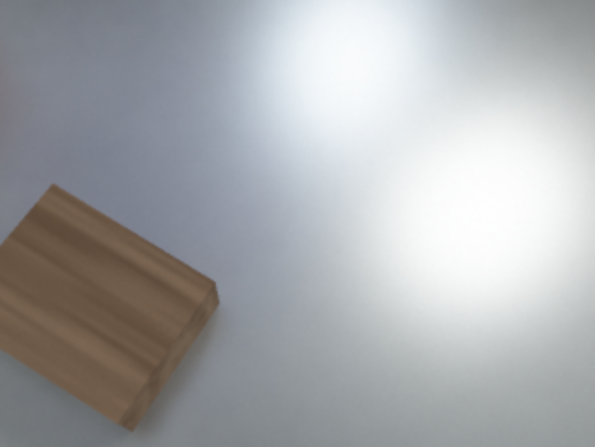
Of the two, the point at <44, 57> and the point at <45, 308>, which is closest to the camera? Reply in plain English.
=> The point at <45, 308>, it seems.
How far is the block at pixel <89, 305> from where the picture was taken? Reply in plain English.
=> I'd estimate 20.3 cm.
How far away from the viewer does the point at <25, 147> sit? Reply in plain English.
=> 24.7 cm or so.
Q: distance between the point at <45, 308> and the block at pixel <89, 305>? Reply in plain English.
=> Just about 1.2 cm.
